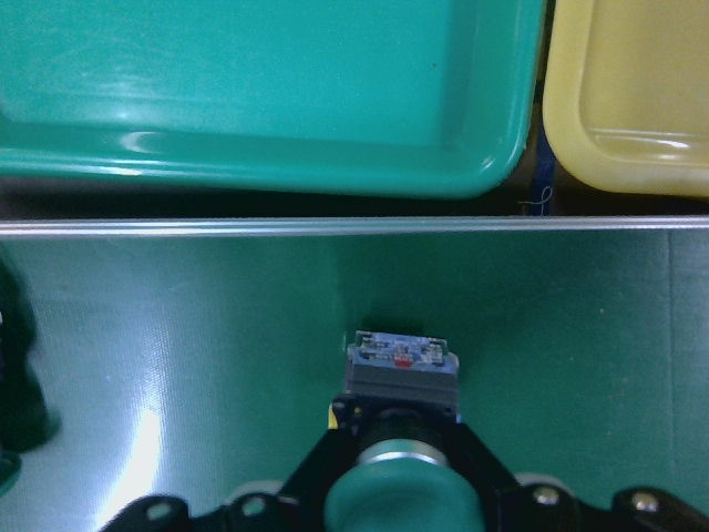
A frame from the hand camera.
The distance between the camera and the surface at (648, 293) comes out to 18.5 cm.
As for the surface at (334, 360) and the surface at (387, 132), the farther away is the surface at (387, 132).
The estimated distance from the surface at (401, 29) to the surface at (334, 360) is 14.3 cm.
In this photo, of the surface at (423, 167) and the surface at (598, 304), the one closer to the camera is the surface at (598, 304).
